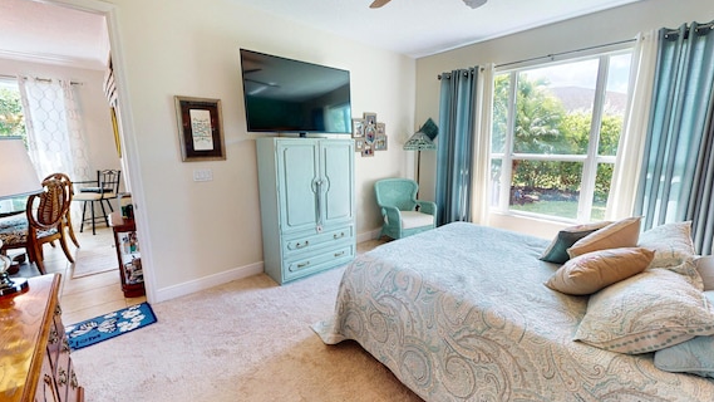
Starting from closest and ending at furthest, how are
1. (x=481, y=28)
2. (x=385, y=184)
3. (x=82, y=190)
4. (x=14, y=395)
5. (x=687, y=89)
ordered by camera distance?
(x=14, y=395)
(x=687, y=89)
(x=481, y=28)
(x=385, y=184)
(x=82, y=190)

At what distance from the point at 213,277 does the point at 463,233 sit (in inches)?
91.5

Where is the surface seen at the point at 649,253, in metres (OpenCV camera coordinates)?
(1.29, 0.23, 1.22)

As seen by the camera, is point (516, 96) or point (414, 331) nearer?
point (414, 331)

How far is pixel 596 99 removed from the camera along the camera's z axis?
2.78m

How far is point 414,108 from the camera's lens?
4.30 m

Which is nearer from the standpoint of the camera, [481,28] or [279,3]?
[279,3]

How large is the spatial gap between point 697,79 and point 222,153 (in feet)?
13.2

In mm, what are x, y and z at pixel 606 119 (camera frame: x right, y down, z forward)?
(2486, -805, 2749)

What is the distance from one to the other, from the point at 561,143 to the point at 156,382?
13.1ft

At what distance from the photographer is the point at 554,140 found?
3.12 metres

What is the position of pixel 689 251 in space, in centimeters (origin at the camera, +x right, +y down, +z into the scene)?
(157, 24, 129)

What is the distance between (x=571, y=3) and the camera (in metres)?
2.49

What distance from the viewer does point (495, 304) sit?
4.22 ft

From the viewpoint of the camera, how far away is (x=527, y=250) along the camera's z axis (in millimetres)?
1933

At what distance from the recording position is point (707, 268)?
4.15ft

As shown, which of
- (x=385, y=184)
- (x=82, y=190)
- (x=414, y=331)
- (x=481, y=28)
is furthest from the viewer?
(x=82, y=190)

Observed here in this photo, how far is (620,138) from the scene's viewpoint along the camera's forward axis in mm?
2614

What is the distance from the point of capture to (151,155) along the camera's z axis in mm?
2437

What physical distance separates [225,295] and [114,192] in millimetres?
3775

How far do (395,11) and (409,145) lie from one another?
163cm

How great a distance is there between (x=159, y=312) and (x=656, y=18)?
189 inches

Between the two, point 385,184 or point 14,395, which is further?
point 385,184
